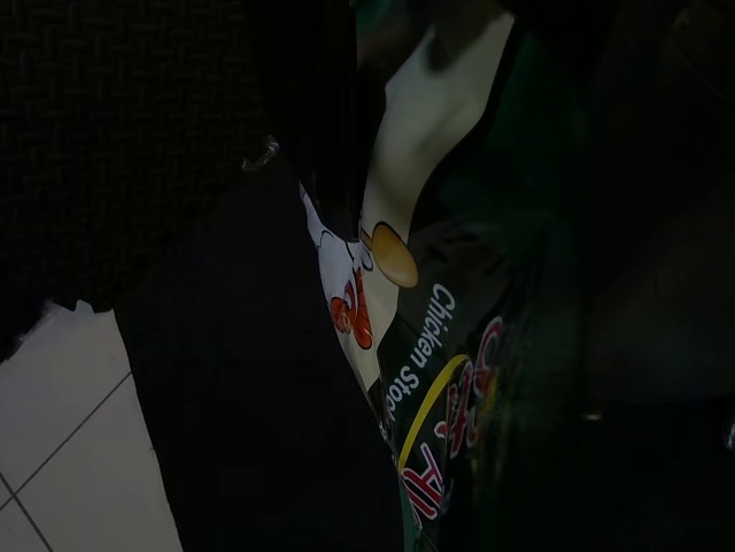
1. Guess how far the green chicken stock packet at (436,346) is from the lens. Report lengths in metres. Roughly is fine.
Approximately 0.08 m.
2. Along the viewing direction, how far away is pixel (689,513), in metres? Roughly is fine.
Maybe 0.15 m.
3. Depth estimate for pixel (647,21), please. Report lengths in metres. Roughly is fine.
Maybe 0.08 m.
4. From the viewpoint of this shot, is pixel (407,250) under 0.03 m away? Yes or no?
no
